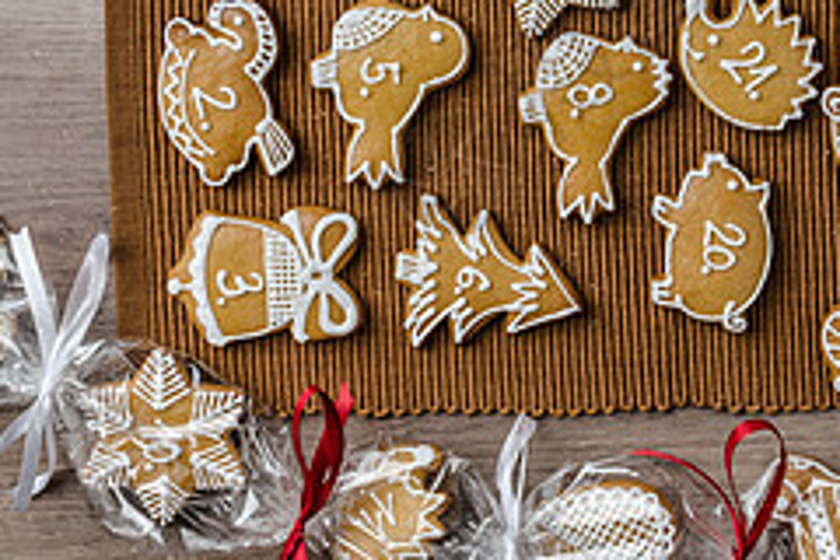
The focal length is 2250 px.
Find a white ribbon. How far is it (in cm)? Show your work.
Pixel: (50, 362)
Edge pixels: (15, 509), (92, 239)
Span in the image = sqrt((92 - 15)^2 + (509 - 239)^2) = 281 px
Real span ≈ 11.2 cm
Depth = focal length * real span / span in the image = 2250 * 11.2 / 281 = 89.7 cm
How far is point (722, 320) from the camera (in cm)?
89.6
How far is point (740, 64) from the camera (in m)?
0.890
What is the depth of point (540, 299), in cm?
89.9
